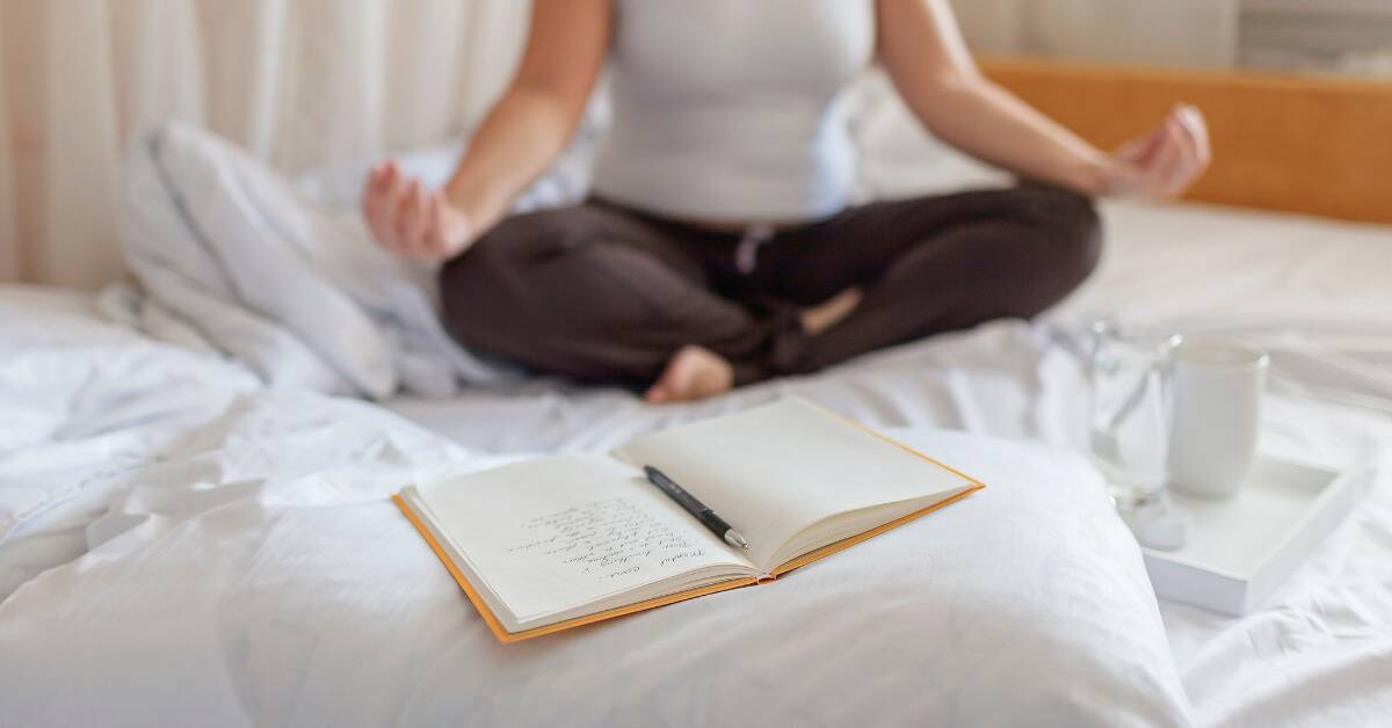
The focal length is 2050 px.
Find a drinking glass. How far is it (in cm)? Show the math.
Pixel: (1130, 410)
Edge pixels: (1128, 326), (1133, 508)
Size in the image = √((1133 - 1128)² + (508 - 326)²) = 182 px
True size ≈ 11.8 cm
Depth = focal length × true size / size in the image = 2050 × 11.8 / 182 = 132.9 cm
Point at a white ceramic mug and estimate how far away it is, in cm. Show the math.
Pixel: (1213, 415)
Edge pixels: (1206, 497), (1220, 342)
Size in the image = √((1220 - 1206)² + (497 - 342)²) = 156 px
True size ≈ 10.0 cm
Depth = focal length × true size / size in the image = 2050 × 10.0 / 156 = 131.4 cm
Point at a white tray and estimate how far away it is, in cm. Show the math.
Pixel: (1248, 536)
Edge pixels: (1157, 595), (1355, 478)
Size in the image = √((1355 - 1157)² + (595 - 478)²) = 230 px
True size ≈ 14.3 cm
Depth = focal length × true size / size in the image = 2050 × 14.3 / 230 = 127.5 cm
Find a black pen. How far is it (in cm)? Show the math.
Pixel: (696, 508)
Edge pixels: (643, 466), (747, 548)
Size in the image = √((747 - 643)² + (548 - 466)²) = 132 px
True size ≈ 7.6 cm
Depth = focal length × true size / size in the image = 2050 × 7.6 / 132 = 118.0 cm
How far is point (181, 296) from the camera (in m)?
1.67
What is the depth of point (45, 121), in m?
1.75
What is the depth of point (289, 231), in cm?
170.0
